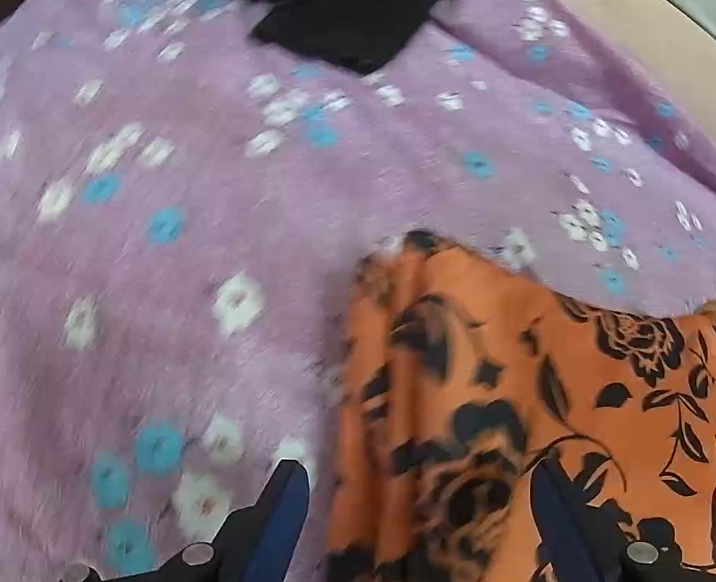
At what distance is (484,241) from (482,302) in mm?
108

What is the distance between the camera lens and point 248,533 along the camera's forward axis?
3.04 inches

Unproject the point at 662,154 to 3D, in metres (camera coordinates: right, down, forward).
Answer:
(0.386, -0.196, 0.458)

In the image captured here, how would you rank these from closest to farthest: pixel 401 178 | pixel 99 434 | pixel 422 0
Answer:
1. pixel 99 434
2. pixel 401 178
3. pixel 422 0

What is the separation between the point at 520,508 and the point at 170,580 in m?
0.111

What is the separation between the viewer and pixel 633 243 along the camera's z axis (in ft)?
1.085

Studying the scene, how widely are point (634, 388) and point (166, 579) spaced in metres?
0.198

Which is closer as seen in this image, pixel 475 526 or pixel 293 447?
pixel 475 526

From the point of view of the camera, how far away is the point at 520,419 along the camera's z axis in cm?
14.2

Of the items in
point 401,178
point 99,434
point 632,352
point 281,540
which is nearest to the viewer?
point 281,540

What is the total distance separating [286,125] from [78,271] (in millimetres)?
163

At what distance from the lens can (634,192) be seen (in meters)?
0.385

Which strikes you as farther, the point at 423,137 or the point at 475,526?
the point at 423,137

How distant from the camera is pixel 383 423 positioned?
0.150 m

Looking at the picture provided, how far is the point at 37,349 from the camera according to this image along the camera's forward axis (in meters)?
0.159

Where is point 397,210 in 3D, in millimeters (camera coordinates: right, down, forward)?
(22, -48, 260)

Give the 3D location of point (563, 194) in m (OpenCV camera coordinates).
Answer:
(0.167, -0.085, 0.334)

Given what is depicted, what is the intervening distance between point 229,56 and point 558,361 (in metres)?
0.334

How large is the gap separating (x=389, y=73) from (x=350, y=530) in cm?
36.2

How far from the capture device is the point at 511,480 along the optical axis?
0.128m

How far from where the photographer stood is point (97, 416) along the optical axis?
0.498 ft

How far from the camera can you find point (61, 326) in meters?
0.169
